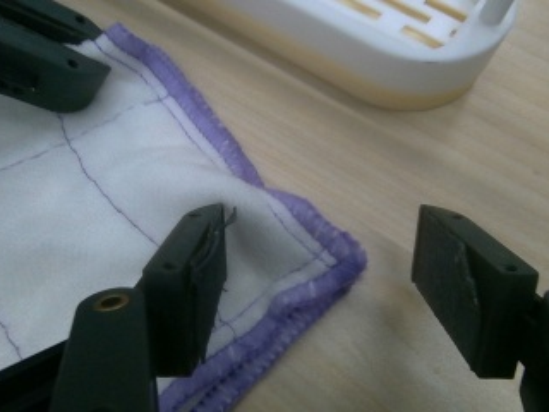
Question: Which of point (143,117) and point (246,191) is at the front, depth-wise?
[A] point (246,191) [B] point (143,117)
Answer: A

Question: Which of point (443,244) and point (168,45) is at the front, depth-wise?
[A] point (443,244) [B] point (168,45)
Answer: A

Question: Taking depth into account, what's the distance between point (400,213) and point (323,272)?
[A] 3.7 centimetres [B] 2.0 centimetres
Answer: A

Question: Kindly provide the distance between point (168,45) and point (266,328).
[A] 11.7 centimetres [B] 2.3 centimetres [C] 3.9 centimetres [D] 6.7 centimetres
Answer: A

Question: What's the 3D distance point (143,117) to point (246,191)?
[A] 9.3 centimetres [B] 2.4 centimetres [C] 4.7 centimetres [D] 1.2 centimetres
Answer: C

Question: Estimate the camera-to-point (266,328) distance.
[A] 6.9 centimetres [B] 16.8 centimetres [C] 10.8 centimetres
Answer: C

